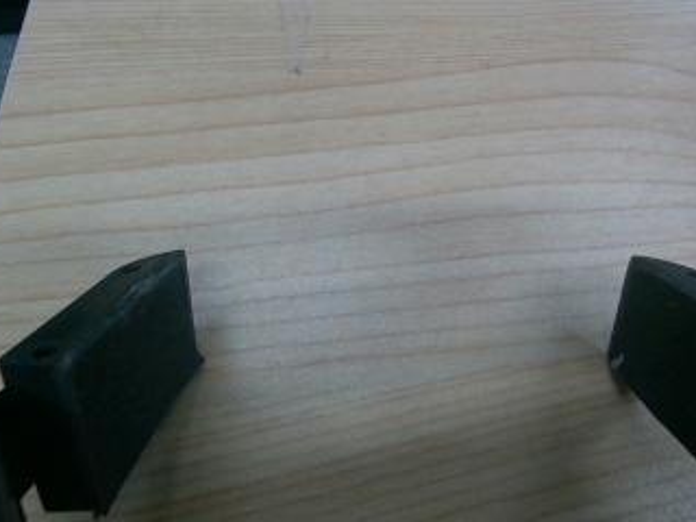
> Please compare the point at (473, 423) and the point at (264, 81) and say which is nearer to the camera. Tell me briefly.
Looks like the point at (473, 423).
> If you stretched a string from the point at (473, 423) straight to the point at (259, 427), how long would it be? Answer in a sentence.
They're about 42 mm apart.
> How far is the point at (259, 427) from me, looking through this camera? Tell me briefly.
Around 92 mm.
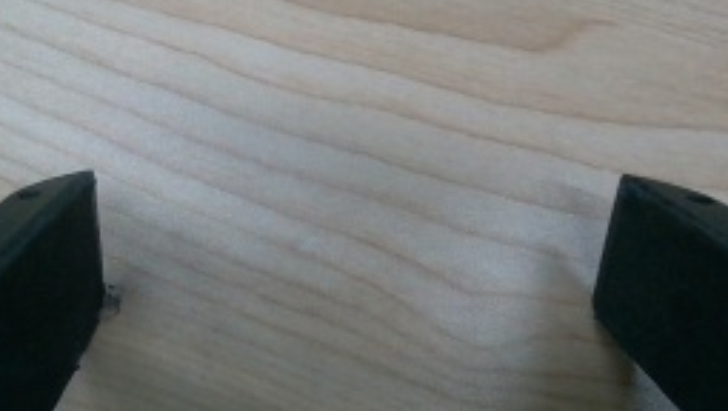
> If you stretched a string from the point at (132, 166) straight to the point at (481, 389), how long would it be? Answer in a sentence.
They're about 71 mm apart.
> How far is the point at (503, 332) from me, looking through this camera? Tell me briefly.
Around 104 mm.
